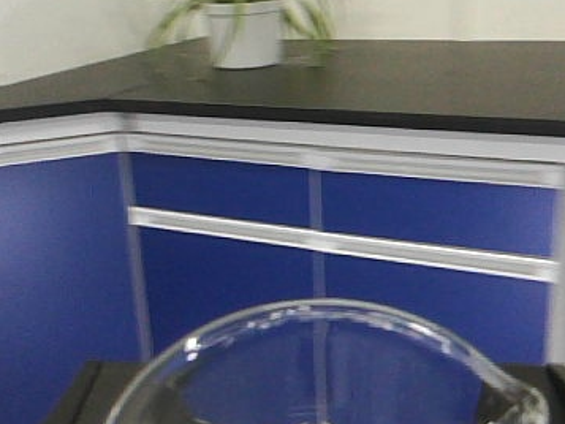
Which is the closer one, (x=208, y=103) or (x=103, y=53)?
(x=208, y=103)

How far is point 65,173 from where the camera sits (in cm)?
143.8

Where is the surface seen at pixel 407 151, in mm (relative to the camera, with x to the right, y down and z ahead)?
(187, -92, 1162)

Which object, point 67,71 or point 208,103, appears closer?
point 208,103

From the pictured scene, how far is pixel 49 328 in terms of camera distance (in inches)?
60.01

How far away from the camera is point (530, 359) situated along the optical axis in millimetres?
1176

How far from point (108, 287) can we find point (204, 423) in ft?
4.782

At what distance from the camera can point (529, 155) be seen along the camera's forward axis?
41.99 inches

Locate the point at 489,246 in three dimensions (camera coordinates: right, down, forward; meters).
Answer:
(0.309, 0.050, 1.155)

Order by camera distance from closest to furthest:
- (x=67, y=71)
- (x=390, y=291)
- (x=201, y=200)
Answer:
(x=390, y=291) → (x=201, y=200) → (x=67, y=71)

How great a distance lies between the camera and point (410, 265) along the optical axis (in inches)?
48.43

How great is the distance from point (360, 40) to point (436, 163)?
0.774m

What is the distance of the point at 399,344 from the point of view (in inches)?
4.57

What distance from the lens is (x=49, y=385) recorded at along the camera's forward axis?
1560 millimetres

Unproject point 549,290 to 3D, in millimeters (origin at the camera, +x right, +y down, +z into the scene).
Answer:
(391, 114, 1128)

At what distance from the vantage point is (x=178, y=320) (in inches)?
59.92

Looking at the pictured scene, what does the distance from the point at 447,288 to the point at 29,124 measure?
76.9 centimetres

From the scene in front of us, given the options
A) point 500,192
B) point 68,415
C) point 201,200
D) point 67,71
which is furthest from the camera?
point 67,71

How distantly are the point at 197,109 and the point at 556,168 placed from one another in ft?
1.934

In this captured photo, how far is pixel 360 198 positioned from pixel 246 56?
0.480 metres

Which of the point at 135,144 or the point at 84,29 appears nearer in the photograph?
the point at 135,144

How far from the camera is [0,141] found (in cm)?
139.2

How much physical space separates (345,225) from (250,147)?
207 mm
